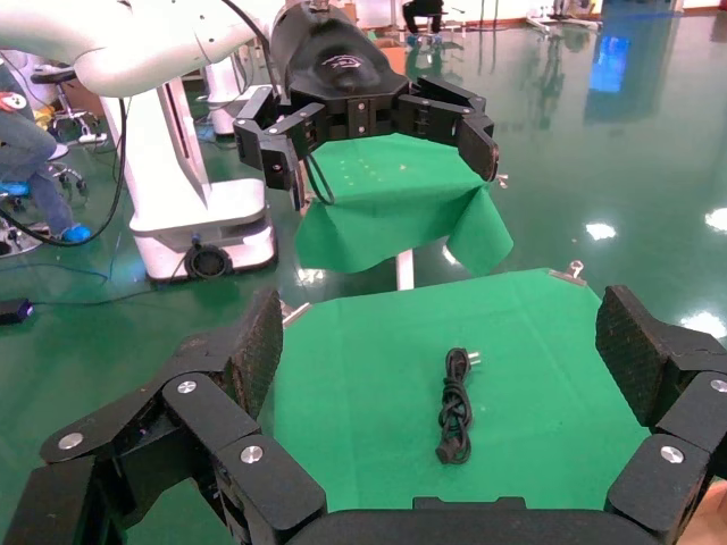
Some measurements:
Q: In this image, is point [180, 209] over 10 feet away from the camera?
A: no
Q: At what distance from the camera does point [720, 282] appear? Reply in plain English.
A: From the look of it, point [720, 282] is 6.2 feet from the camera.
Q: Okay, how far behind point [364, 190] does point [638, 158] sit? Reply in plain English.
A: The difference in camera distance, point [638, 158] minus point [364, 190], is 4.4 feet.
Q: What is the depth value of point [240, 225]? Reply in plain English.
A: Point [240, 225] appears at a camera distance of 7.7 feet.
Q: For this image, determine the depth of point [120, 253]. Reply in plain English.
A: The camera is separated from point [120, 253] by 8.4 feet.
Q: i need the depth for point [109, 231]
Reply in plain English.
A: The estimated depth of point [109, 231] from the camera is 9.2 feet.
